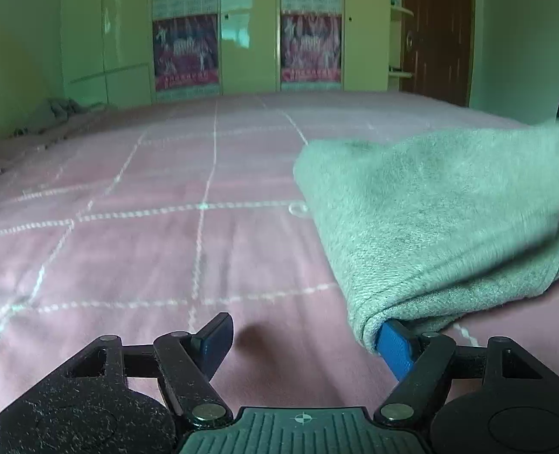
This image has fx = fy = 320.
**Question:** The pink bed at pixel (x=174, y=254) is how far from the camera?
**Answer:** 242 mm

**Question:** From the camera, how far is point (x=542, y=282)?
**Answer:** 147 mm

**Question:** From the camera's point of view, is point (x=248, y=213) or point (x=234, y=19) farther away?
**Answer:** Point (x=234, y=19)

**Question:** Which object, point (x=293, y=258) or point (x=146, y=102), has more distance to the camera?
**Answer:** Point (x=146, y=102)

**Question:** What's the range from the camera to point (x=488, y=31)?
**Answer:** 2155 mm

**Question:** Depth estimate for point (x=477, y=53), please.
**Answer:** 2366 mm

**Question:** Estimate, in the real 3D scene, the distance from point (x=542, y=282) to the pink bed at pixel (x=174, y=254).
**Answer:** 267 mm

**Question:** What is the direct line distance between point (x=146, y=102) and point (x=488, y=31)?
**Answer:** 3119 mm

